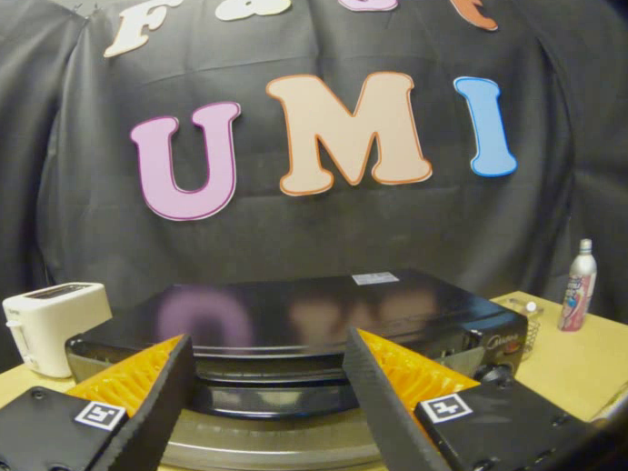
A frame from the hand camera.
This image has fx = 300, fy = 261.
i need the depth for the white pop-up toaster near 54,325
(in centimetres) 30.6 centimetres.
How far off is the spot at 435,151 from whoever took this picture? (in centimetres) 62.5 centimetres.
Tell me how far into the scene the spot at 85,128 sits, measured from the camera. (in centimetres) 60.4 centimetres.
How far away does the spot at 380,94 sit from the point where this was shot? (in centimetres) 60.5 centimetres.
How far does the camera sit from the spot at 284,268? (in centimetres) 64.2 centimetres.
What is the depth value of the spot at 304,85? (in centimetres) 60.0 centimetres.
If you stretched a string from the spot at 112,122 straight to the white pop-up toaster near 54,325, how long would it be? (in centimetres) 62.0 centimetres.
